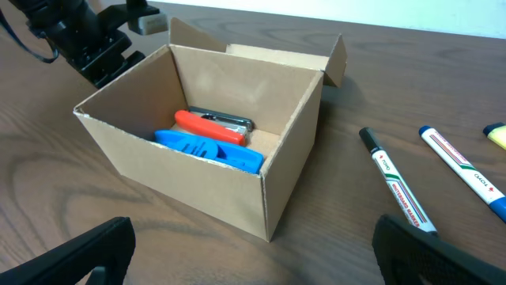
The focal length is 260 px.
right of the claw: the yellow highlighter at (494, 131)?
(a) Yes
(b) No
(a)
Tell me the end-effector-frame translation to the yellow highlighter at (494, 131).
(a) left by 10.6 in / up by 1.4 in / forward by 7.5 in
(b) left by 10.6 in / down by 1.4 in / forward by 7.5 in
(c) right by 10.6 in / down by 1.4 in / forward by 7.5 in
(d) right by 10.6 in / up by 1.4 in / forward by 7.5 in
(c)
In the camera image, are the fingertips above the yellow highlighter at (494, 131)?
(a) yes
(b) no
(b)
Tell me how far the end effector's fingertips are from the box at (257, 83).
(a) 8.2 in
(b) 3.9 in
(a)
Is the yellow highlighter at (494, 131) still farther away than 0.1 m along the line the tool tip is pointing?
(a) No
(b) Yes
(b)
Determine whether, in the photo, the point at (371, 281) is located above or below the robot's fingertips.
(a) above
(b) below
(b)
